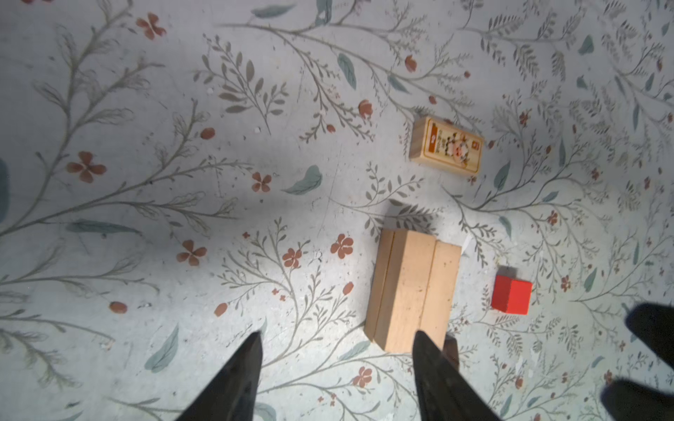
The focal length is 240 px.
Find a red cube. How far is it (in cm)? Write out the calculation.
Location: (511, 297)
Edges: (493, 292), (530, 299)
Apparent size = √((530 − 493)² + (299 − 292)²) = 38 px
Real size ≈ 3.3 cm
Distance from the camera = focal length × real size ÷ apparent size = 240 × 3.3 ÷ 38 = 20.8 cm
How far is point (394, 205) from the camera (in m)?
0.183
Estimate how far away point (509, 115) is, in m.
0.223
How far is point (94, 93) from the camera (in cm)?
11.8
